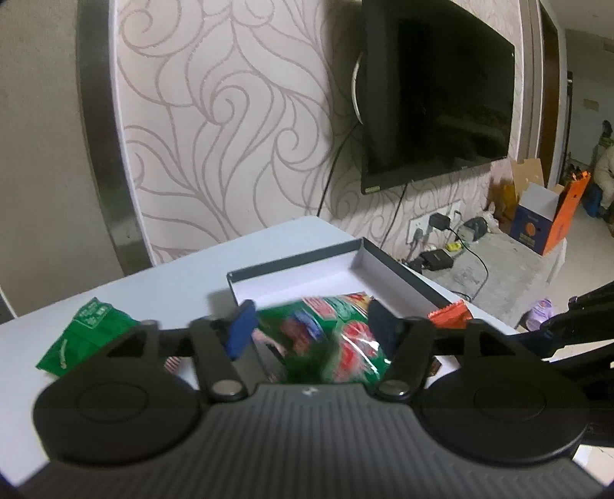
[request] From where the camera is, is the spot at pixel (508, 172) the more distant one compared to the spot at pixel (223, 146)? (Y/N)
[reply] Y
[request] Report the point-to-point distance between the spot at pixel (256, 235) and the spot at pixel (80, 182). Tell me briefly.
[reply] Approximately 11.9 in.
[request] The spot at pixel (242, 427) — depth? Tell me briefly.
[reply] Around 1.8 in.
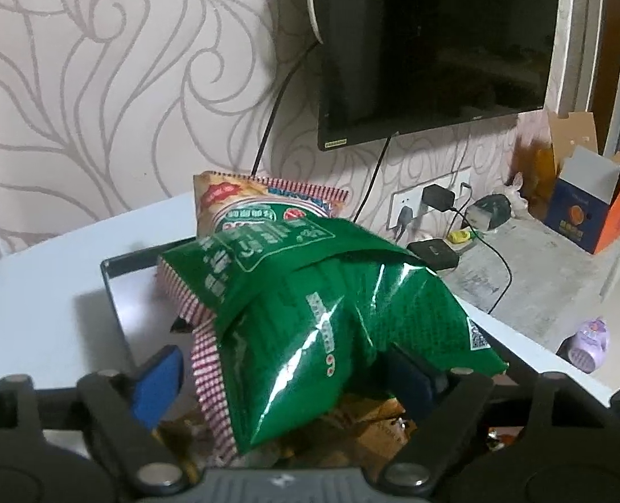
[request] From where the camera is, is the spot at pixel (512, 282) the more distant one compared to the spot at pixel (271, 159)? (Y/N)
[reply] Y
[request] Report the point-to-point distance between the spot at pixel (76, 302) and the spot at pixel (447, 184). Tell me briefly.
[reply] Approximately 36.9 in.
[request] The spot at pixel (580, 320) — depth? Tell me briefly.
[reply] Around 42.3 in.
